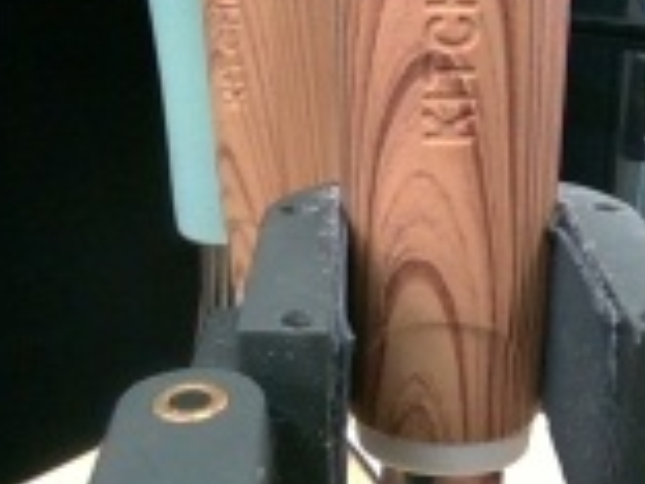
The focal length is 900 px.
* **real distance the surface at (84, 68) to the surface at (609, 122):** 0.83 metres
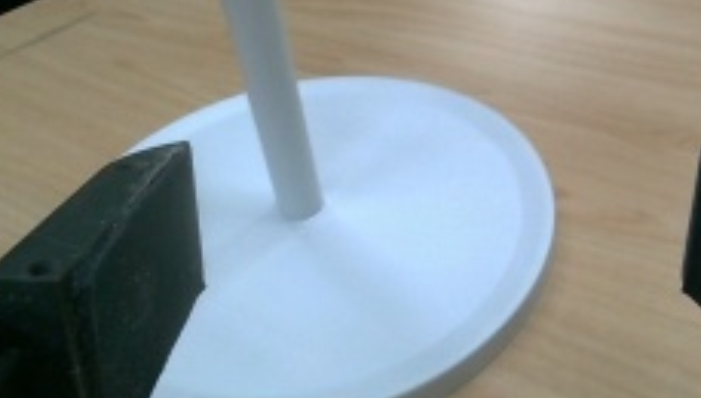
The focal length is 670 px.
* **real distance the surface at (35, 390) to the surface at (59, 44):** 0.46 metres
